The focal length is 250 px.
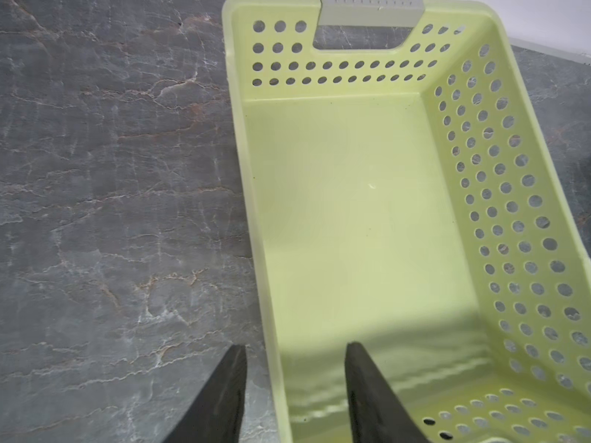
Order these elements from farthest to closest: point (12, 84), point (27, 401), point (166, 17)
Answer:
point (166, 17) → point (12, 84) → point (27, 401)

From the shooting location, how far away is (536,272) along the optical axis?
19.0 centimetres

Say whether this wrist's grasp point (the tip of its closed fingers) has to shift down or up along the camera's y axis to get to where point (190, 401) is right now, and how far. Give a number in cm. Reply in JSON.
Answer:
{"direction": "down", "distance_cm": 7.2}

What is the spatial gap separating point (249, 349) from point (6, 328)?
16.5 cm

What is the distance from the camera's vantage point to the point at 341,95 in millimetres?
245

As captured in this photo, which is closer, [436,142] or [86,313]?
[86,313]

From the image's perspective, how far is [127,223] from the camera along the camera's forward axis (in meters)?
0.192

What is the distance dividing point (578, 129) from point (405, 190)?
26.9cm

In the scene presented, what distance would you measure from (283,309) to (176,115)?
0.181m

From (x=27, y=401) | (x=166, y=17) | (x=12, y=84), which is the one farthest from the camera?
(x=166, y=17)

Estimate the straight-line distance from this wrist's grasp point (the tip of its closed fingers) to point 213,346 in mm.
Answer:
118

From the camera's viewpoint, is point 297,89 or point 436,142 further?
point 436,142

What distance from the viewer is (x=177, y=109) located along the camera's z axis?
217mm

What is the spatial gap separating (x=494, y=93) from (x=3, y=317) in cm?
39.3

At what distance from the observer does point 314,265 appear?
0.695 feet

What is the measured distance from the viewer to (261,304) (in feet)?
0.395

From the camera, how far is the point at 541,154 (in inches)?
7.02

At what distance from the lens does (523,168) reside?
189mm

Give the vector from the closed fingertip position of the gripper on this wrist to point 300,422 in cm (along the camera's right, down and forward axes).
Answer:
(0.6, 9.0, 9.2)

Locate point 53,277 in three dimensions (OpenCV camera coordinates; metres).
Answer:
(-0.175, 0.038, 0.177)

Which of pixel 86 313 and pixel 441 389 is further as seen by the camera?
pixel 441 389

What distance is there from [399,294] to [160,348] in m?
0.196

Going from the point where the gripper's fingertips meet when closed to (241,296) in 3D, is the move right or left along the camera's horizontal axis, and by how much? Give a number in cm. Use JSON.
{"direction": "left", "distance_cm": 4.1}

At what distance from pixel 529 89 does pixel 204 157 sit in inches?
15.45

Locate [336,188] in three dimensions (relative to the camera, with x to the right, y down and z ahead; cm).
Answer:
(3.7, -2.9, 22.8)

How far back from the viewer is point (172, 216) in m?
0.200

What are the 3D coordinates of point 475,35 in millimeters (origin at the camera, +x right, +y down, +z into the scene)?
(147, -143, 205)
